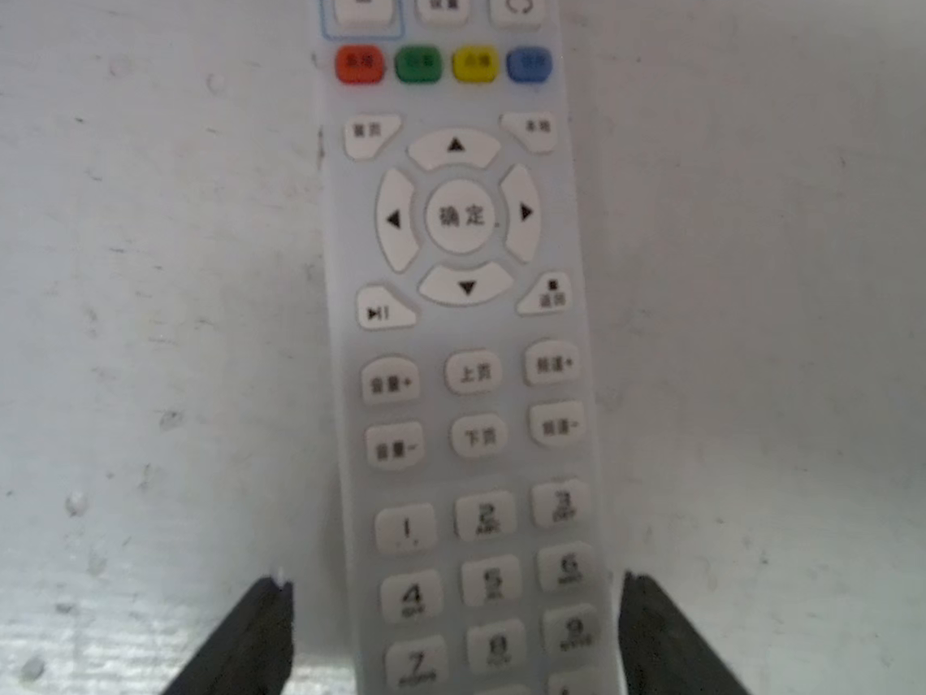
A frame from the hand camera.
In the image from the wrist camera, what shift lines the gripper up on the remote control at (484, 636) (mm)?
Correction is 6 millimetres to the right and 9 millimetres down.
